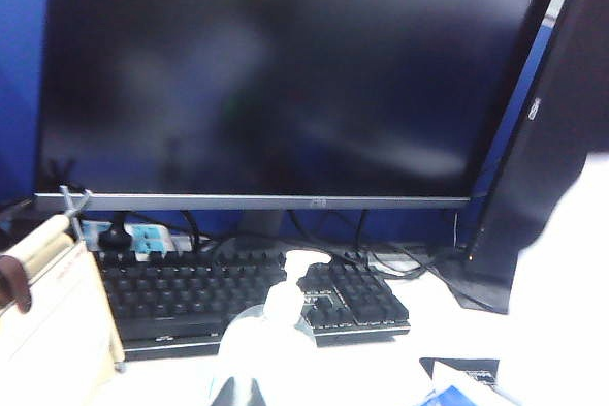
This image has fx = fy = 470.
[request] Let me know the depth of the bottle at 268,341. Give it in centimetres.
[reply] 38.2 centimetres
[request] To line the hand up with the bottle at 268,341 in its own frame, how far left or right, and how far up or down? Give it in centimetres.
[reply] left by 0.8 centimetres and down by 20.8 centimetres
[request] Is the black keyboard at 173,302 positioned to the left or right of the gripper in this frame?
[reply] left
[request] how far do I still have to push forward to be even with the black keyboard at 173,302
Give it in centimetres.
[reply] 31.0 centimetres
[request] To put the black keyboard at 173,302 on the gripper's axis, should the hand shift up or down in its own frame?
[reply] down
